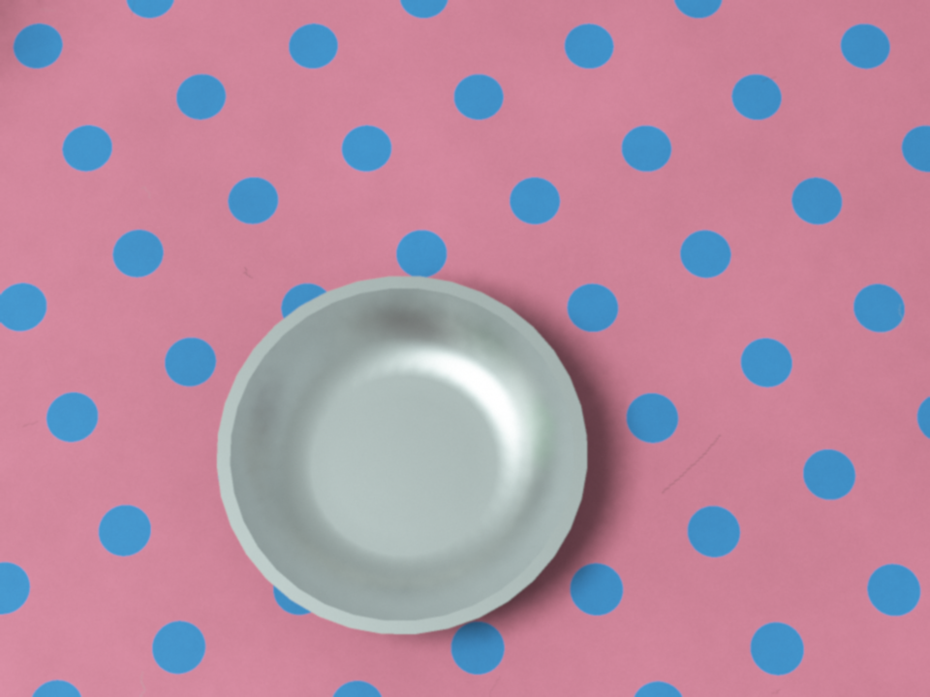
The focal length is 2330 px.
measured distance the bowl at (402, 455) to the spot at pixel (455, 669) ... 51 mm.
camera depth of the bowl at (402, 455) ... 541 mm.
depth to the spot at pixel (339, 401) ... 545 mm.
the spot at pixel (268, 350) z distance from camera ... 535 mm.
